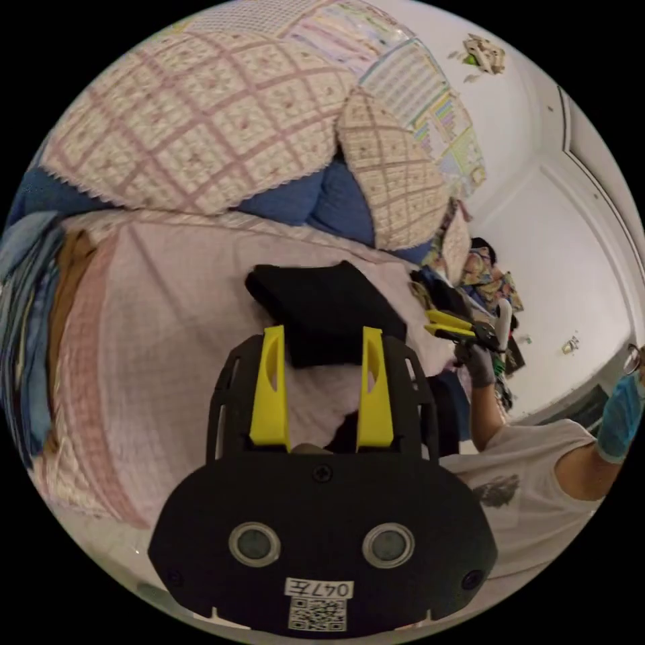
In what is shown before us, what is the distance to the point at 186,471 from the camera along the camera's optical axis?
28.8 cm

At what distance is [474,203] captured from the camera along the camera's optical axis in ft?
8.02

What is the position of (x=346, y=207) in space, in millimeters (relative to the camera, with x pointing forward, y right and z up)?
(1143, 149, 825)

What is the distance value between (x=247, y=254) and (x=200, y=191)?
386 mm

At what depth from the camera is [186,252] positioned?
1.849 ft

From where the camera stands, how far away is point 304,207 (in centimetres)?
102.4

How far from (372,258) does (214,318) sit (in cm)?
127.8

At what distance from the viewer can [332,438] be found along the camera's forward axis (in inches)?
22.32

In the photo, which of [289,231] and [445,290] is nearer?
[289,231]

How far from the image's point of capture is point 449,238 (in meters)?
2.09

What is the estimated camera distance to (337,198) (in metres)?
1.09

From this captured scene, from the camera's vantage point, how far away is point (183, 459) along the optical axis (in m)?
0.30

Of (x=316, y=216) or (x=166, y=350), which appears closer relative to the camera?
(x=166, y=350)

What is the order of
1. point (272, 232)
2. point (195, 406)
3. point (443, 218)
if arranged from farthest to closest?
point (443, 218)
point (272, 232)
point (195, 406)

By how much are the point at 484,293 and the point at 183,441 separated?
15.509ft

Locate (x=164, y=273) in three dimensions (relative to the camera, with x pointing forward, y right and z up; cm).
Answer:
(47.3, -52.7, 18.0)

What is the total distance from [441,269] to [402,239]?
1.25 m

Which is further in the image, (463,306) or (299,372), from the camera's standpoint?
(463,306)

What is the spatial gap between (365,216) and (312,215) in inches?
15.50

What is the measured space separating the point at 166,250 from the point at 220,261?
22.1cm

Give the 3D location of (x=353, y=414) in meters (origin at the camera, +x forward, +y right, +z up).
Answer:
(0.627, 0.101, -0.305)

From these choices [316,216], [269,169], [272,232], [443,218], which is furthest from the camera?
[443,218]

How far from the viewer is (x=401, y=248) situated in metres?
1.63
